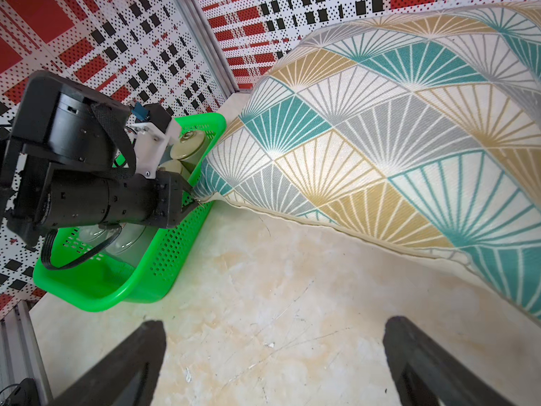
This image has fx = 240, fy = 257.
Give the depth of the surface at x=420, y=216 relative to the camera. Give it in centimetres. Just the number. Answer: 16.4
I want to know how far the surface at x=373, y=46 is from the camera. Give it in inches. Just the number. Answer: 8.3
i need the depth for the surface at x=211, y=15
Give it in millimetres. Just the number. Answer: 629
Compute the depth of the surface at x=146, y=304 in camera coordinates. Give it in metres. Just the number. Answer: 0.396
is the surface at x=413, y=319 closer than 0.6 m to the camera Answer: Yep
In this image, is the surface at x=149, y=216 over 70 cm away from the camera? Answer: Nope
